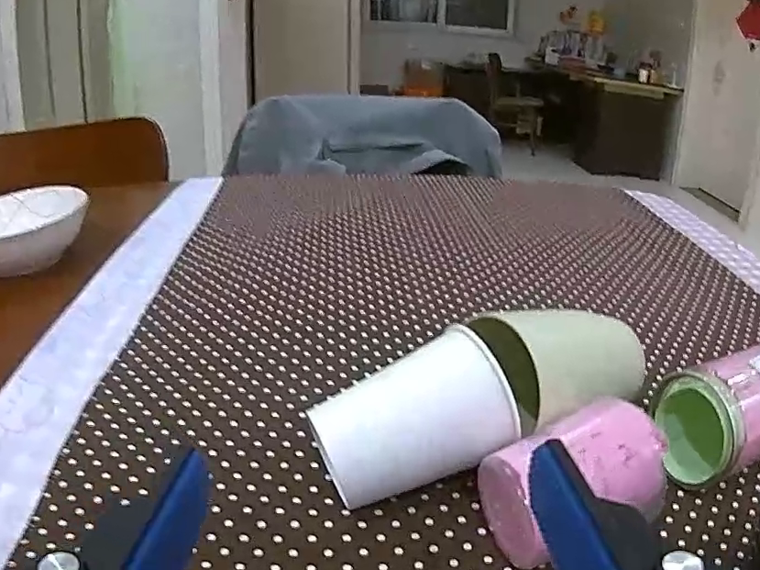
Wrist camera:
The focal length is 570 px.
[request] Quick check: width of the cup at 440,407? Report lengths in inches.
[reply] The cup at 440,407: about 2.3in.
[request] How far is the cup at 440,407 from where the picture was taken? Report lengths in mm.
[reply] Approximately 252mm.
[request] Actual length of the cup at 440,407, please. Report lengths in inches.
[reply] 3.6in.
